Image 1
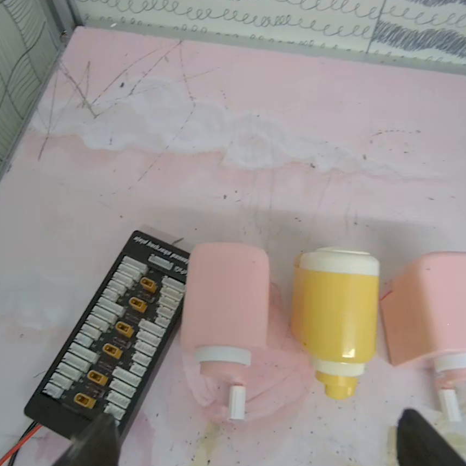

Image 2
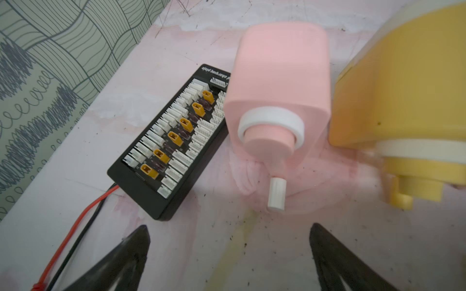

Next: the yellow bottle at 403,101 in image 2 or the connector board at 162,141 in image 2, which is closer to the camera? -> the yellow bottle
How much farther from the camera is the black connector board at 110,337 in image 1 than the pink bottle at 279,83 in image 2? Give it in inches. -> 7.5 in
